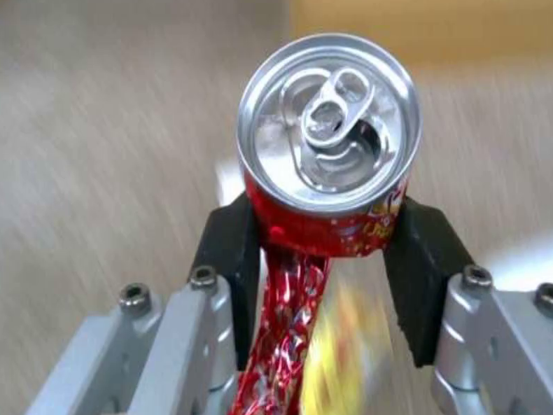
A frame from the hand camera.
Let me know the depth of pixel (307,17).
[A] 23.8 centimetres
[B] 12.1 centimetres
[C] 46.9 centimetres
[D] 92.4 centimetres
[C]
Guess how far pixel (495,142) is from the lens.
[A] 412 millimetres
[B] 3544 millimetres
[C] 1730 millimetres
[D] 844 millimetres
[A]
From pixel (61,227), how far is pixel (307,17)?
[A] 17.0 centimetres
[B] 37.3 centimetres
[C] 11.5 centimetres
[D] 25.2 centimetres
[B]
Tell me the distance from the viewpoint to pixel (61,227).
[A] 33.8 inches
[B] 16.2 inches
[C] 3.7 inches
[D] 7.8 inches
[B]
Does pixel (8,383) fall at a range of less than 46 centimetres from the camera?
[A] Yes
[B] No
[A]
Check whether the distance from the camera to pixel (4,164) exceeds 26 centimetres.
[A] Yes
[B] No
[A]
